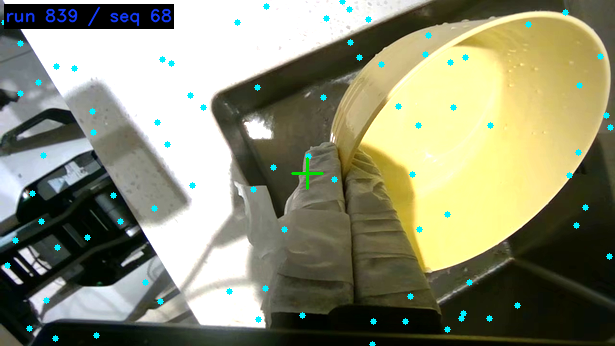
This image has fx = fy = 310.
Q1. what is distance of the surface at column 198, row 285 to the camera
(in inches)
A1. About 10.7 inches

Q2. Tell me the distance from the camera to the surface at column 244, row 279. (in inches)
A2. About 11.0 inches

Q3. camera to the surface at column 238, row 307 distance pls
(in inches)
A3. About 11.0 inches

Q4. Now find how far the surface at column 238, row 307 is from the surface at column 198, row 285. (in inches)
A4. About 1.6 inches

